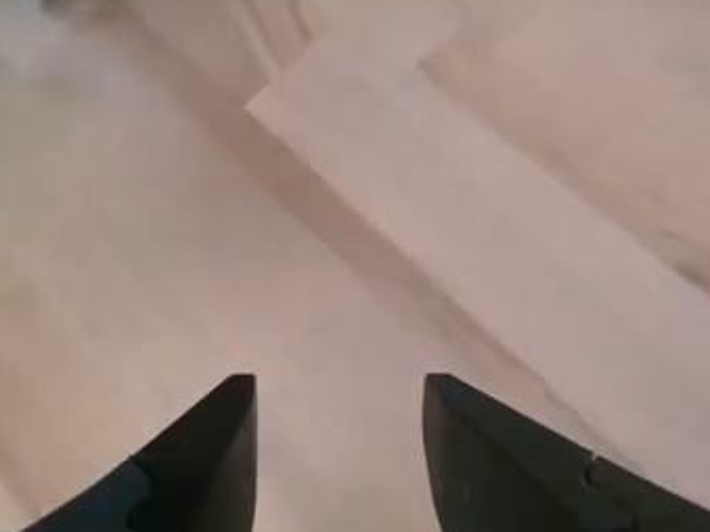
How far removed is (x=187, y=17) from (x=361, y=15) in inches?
2.52

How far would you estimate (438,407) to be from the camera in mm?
95

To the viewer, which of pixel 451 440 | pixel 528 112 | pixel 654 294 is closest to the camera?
pixel 451 440

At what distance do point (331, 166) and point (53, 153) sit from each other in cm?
10.3

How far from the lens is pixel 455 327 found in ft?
0.632

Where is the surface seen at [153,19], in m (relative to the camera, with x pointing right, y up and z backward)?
(-0.074, 0.091, -0.246)

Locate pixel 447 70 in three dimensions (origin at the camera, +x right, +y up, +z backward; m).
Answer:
(0.028, 0.061, -0.219)

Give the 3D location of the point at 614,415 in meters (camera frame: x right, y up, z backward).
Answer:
(0.066, -0.038, -0.179)

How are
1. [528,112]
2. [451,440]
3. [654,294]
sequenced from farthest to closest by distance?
[528,112]
[654,294]
[451,440]

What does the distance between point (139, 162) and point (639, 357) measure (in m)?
0.165

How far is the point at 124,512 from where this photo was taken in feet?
0.201

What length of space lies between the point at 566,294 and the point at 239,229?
9.8cm

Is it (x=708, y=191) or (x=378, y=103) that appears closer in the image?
(x=708, y=191)

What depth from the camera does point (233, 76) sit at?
232mm

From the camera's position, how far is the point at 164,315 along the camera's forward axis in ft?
0.683

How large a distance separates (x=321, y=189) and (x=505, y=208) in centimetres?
5.5

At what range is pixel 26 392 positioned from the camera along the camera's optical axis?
0.207 m

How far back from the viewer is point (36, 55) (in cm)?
25.1

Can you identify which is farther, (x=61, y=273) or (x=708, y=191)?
(x=61, y=273)

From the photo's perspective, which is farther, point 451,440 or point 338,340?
point 338,340

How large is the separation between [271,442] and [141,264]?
73 mm

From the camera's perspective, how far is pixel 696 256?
189 millimetres

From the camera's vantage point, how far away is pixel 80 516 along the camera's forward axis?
6.0 cm
